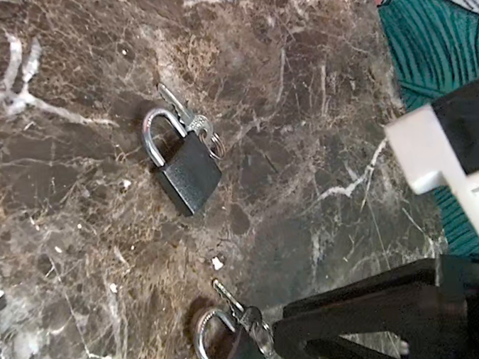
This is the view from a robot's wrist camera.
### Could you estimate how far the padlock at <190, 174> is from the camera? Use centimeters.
23.7cm

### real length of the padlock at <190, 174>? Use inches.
2.0in

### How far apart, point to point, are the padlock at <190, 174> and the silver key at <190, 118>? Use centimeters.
3.4cm

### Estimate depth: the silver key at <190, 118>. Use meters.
0.257m

